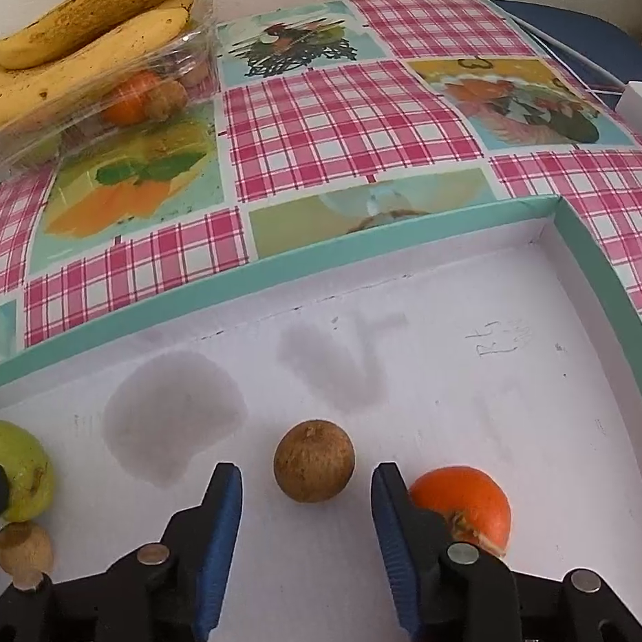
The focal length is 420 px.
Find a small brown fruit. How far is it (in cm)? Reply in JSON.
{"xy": [314, 457], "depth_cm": 12.3}
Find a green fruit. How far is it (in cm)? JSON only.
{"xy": [1, 442], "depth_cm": 12.7}
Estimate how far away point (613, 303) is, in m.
0.128
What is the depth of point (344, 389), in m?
0.153
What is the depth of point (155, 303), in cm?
14.5
